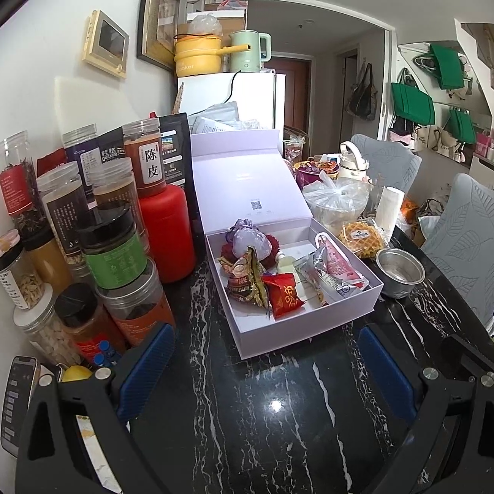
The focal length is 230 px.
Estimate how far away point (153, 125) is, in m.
0.27
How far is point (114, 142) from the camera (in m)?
0.31
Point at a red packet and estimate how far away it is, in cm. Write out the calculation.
Pixel: (285, 296)
Edge pixels: (268, 297), (295, 288)
Apparent size = sqrt((295 - 268)^2 + (297 - 288)^2) = 28 px
Actual size: about 4.2 cm
Distance from the camera = focal length * actual size / apparent size = 230 * 4.2 / 28 = 34.5 cm
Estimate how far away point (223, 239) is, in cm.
42.6
